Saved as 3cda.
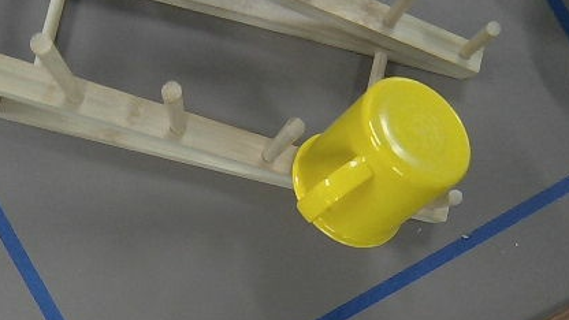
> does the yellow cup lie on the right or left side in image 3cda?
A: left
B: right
B: right
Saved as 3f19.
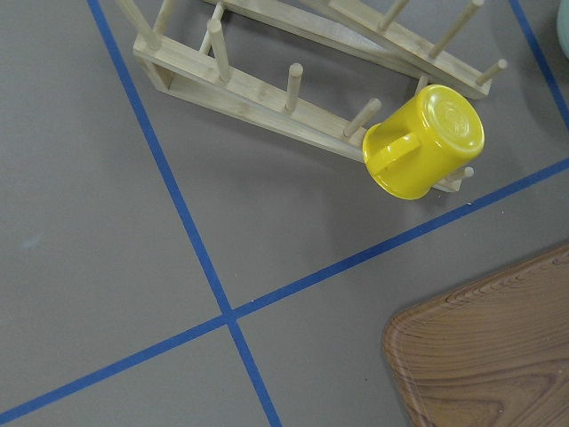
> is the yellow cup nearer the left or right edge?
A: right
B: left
A: right
